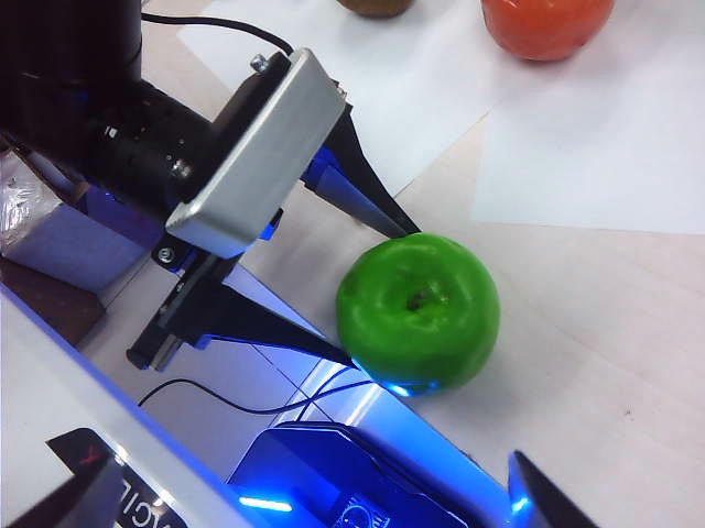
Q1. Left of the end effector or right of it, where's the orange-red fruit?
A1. right

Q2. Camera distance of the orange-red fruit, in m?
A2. ~0.286 m

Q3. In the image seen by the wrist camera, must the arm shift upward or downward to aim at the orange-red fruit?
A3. up

